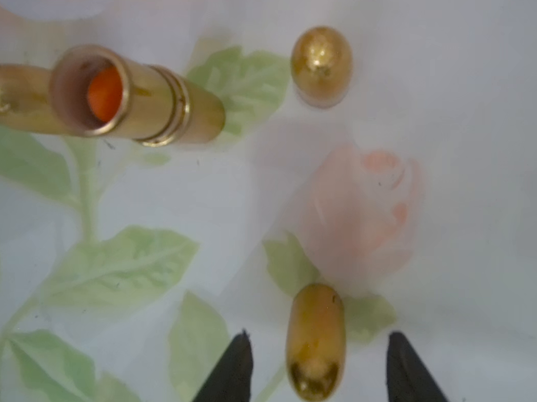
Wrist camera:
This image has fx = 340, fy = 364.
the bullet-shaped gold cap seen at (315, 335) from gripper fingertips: 0.4 centimetres
